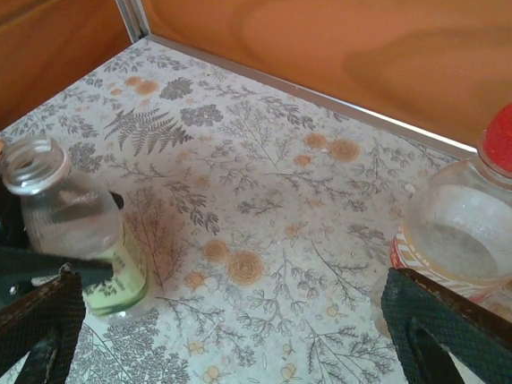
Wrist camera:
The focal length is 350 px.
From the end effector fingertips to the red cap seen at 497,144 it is 12.7 cm.
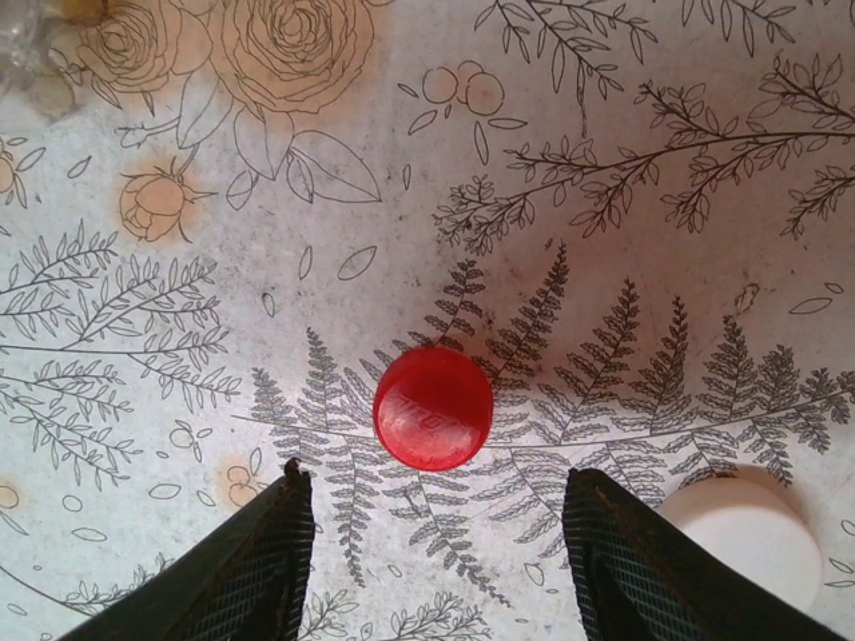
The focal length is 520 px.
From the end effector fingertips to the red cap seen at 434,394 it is 3.2 cm.
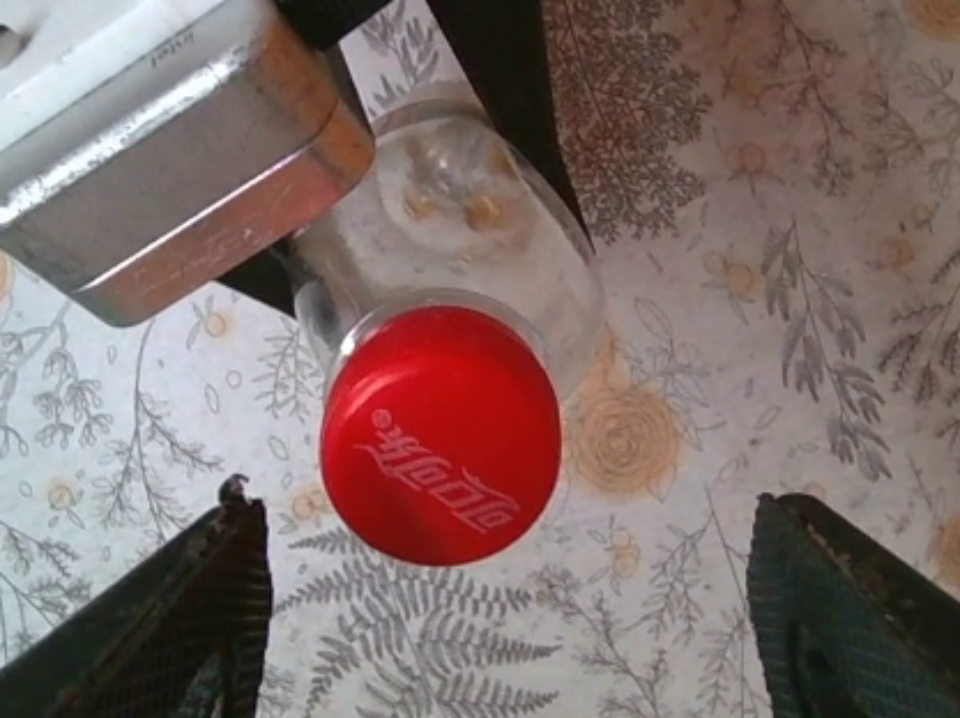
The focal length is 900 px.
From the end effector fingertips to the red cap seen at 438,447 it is 1.4 cm.
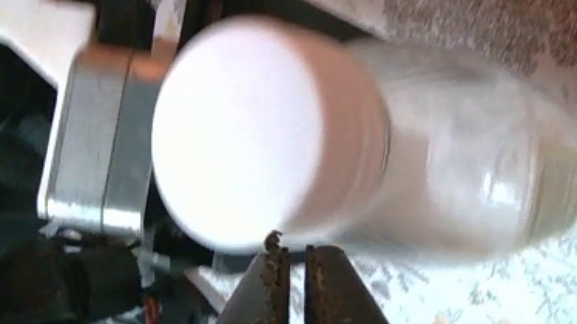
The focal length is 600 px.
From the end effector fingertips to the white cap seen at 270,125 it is 2.5 cm.
